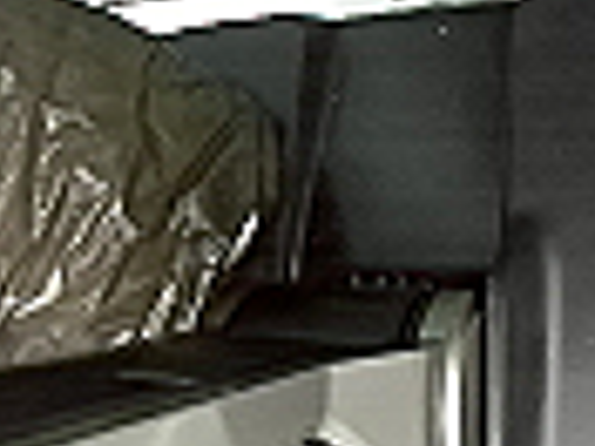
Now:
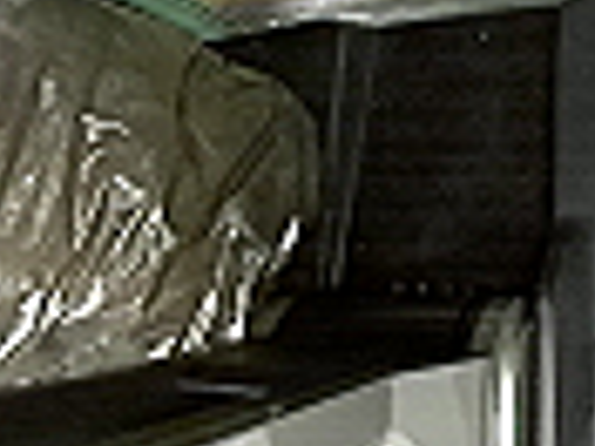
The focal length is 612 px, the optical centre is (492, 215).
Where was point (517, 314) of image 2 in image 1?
[465, 307]
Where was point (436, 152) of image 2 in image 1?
[391, 146]
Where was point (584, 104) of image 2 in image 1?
[536, 99]
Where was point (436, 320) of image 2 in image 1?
[386, 313]
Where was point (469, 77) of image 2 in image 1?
[425, 72]
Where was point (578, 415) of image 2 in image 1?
[527, 406]
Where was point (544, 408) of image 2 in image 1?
[492, 399]
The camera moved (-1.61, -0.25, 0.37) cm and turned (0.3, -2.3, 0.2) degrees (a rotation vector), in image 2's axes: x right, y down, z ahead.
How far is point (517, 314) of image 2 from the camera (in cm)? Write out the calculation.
In image 1: (465, 307)
Lens distortion: small
Without the rotation = (465, 307) rotated by (-0.3, 2.3, -0.2) degrees = (490, 310)
Shift in x = 490 - 517 = -27 px
Pixels from centre = 490 - 492 = -2 px
Depth = (focal length × move right - pixels from centre × move ahead) / shift = (612 × (-1.61) - (-2) × 0.37) / (-27) = (-985.32 - (-0.74)) / (-27) = -984.58 / (-27) = 36.5 cm
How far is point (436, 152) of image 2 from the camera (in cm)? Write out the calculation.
In image 1: (391, 146)
Lens distortion: small
Without the rotation = (391, 146) rotated by (-0.3, 2.3, -0.2) degrees = (416, 150)
Shift in x = 416 - 436 = -20 px
Pixels from centre = 416 - 492 = -76 px
Depth = (focal length × move right - pixels from centre × move ahead) / shift = (612 × (-1.61) - (-76) × 0.37) / (-20) = (-985.32 - (-28.12)) / (-20) = -957.2 / (-20) = 47.9 cm
